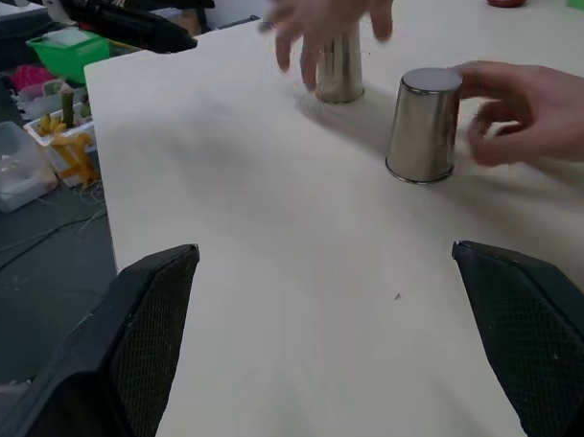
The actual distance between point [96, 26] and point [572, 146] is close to 13.8 in.
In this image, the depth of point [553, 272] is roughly 2.9 in.
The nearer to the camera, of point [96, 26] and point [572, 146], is point [572, 146].
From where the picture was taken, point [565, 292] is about 2.7 in away.
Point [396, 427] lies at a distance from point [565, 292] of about 5.4 in.
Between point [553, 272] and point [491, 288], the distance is 0.6 in.
